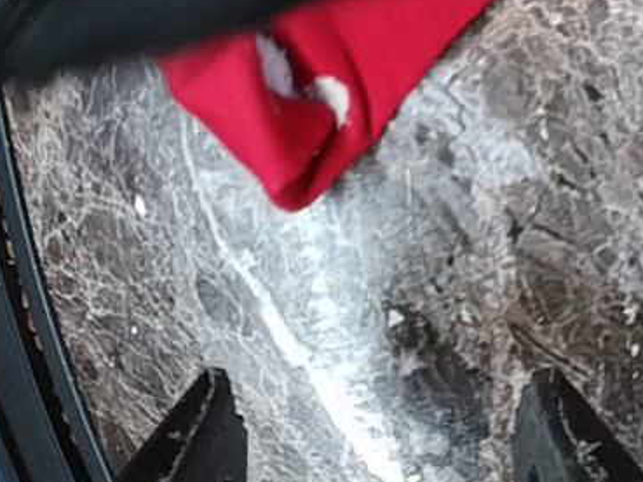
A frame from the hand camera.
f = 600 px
Within 5 centimetres, is the end effector aimed at the bright red fabric sock? Yes or no? yes
How far does the hand need to go straight ahead to be even with the bright red fabric sock? Round it. Write numbers in words. seven centimetres
